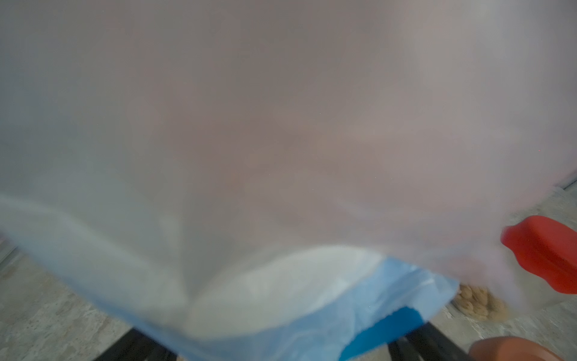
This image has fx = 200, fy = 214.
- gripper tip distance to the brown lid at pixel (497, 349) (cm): 15.8
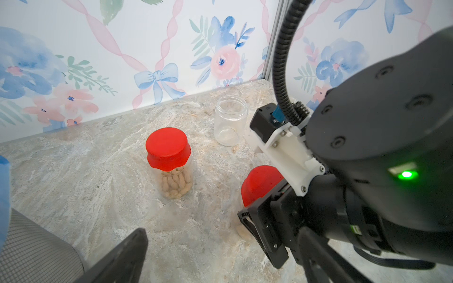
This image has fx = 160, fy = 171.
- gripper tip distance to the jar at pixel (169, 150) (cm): 17.1
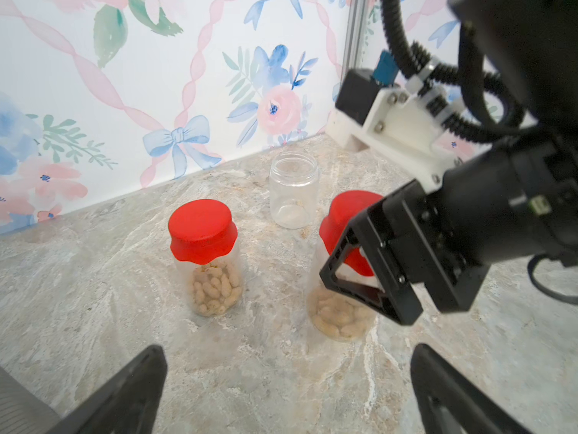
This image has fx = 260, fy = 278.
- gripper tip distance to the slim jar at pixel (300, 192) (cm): 32.0
